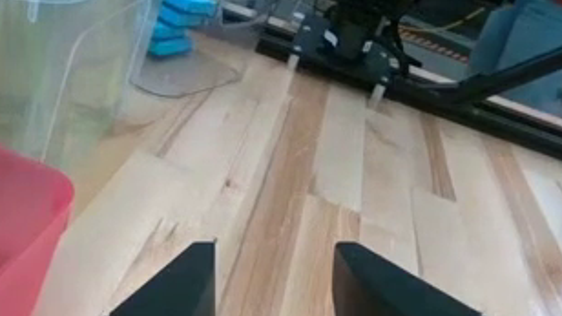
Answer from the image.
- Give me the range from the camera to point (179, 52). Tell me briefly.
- It's roughly 64.6 centimetres from the lens.
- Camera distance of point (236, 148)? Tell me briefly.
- Roughly 50.4 centimetres from the viewpoint.
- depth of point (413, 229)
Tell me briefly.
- Maybe 48.0 centimetres.
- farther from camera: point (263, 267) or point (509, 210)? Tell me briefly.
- point (509, 210)
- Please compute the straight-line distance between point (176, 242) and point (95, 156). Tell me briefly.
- About 10.4 centimetres.
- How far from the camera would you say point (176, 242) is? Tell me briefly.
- 36.8 centimetres, roughly.
